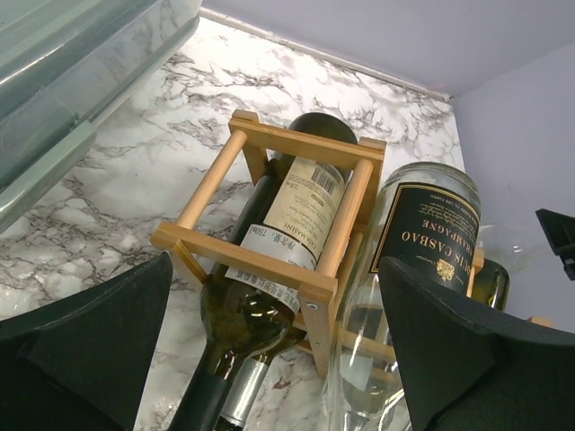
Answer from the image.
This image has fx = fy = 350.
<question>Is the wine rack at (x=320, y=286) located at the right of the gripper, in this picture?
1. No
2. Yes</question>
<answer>2</answer>
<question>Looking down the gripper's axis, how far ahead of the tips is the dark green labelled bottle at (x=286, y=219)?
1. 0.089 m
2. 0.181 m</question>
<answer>1</answer>
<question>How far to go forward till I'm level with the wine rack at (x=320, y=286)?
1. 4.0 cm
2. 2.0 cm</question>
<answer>2</answer>
